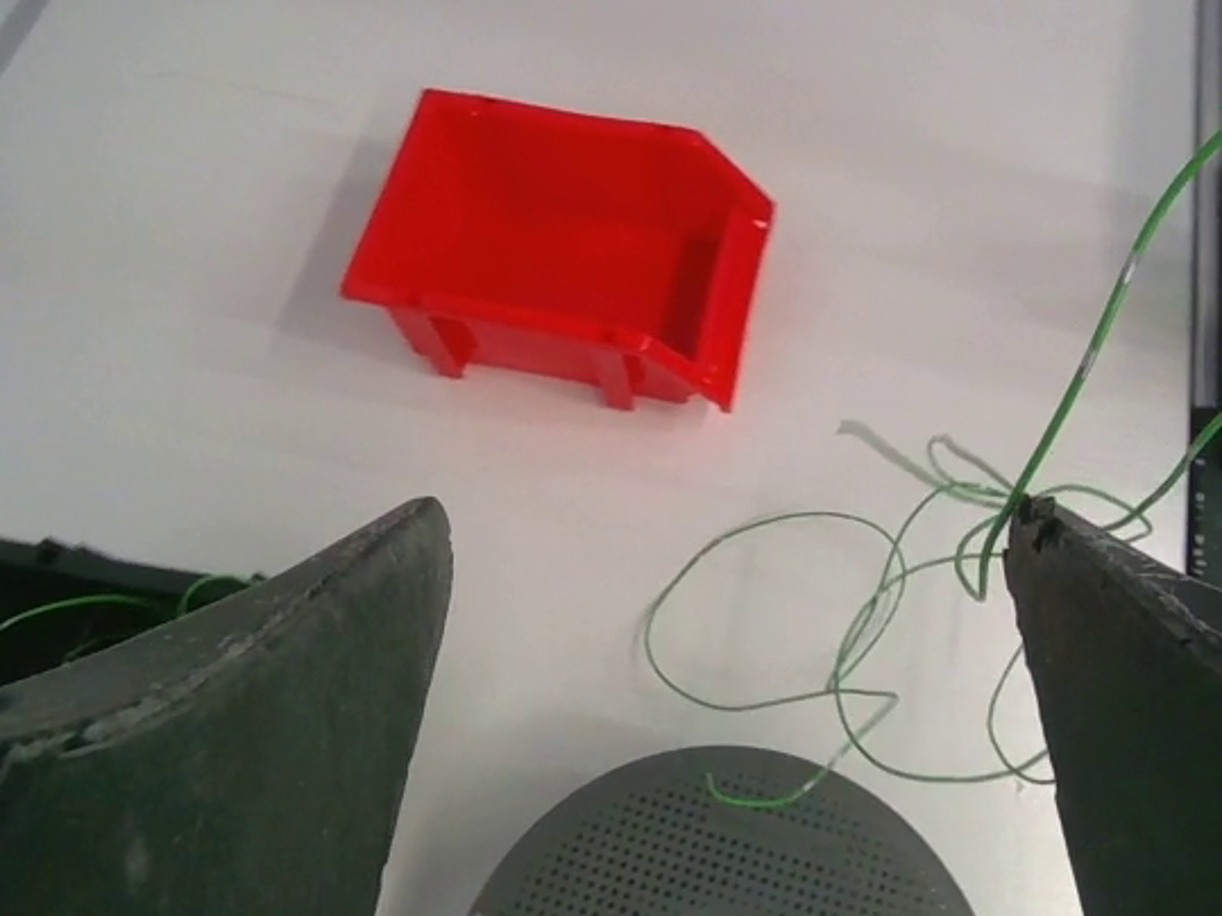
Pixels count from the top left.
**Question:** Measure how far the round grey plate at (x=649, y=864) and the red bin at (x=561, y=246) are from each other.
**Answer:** I'd say 31.7 cm.

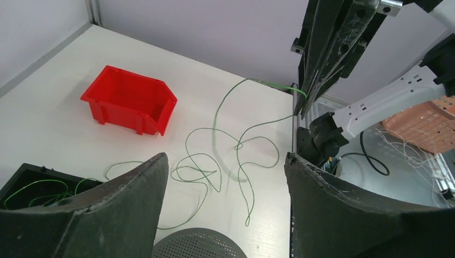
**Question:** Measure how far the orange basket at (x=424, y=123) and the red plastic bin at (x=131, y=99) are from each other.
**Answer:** I'd say 89.6 cm.

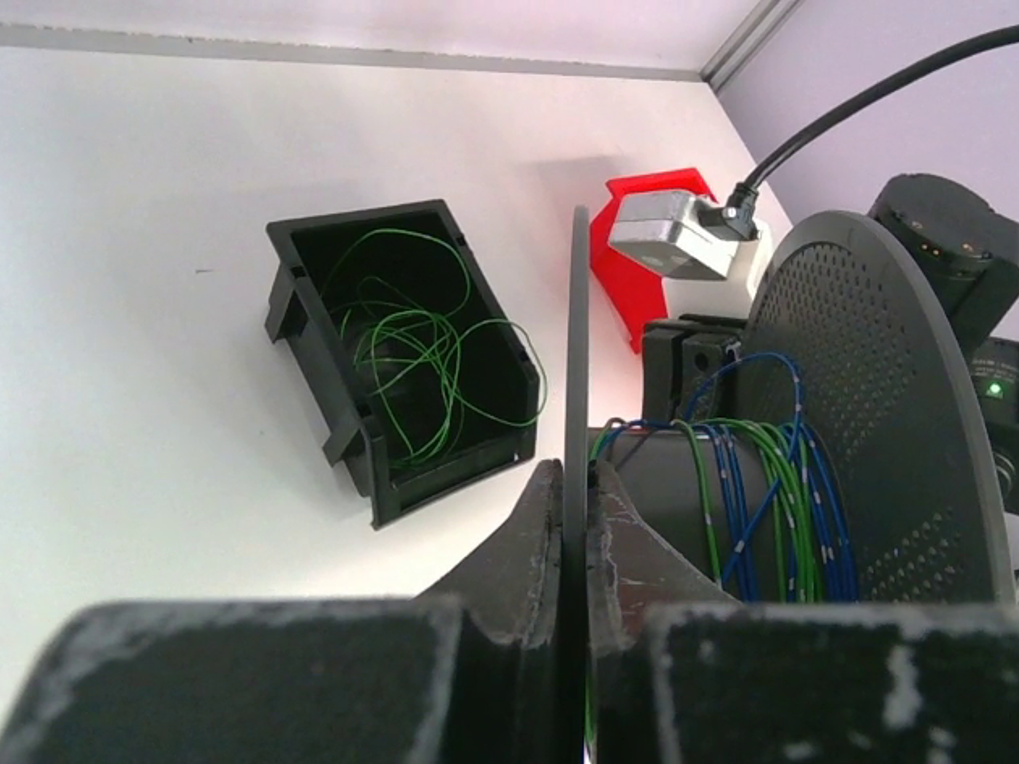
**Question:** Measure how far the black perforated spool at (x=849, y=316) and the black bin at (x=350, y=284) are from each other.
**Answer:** I'd say 39.4 cm.

